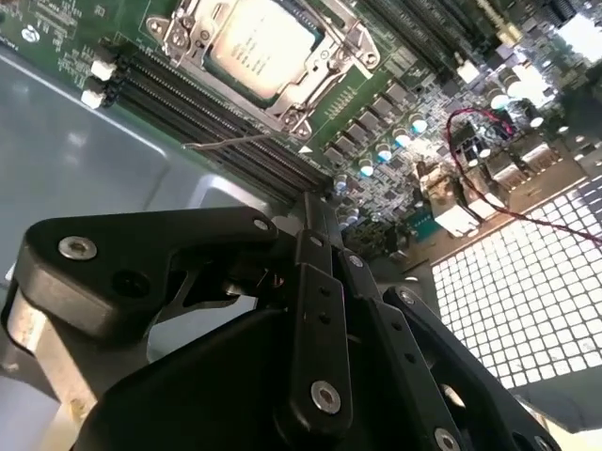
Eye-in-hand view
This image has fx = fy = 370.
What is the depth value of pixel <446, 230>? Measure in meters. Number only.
0.246
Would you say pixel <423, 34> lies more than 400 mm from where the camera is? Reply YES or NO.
NO
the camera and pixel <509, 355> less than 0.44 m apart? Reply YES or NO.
YES
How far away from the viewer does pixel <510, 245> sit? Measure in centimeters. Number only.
20.6
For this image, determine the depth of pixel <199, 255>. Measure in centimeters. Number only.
9.1
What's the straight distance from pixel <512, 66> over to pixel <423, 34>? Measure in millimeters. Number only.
49
